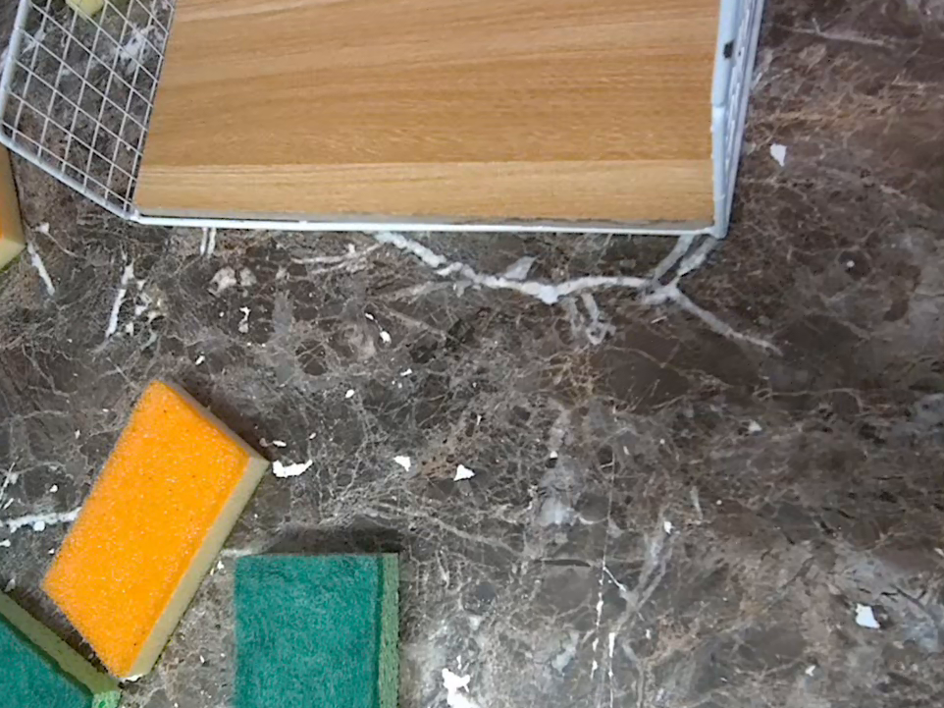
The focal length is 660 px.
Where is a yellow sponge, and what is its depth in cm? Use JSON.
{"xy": [176, 482], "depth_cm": 31.0}
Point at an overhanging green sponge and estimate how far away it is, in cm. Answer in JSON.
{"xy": [12, 699], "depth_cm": 33.1}
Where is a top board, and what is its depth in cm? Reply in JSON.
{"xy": [444, 45], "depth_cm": 29.4}
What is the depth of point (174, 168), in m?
0.35
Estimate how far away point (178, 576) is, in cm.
30.6
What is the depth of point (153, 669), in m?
0.33
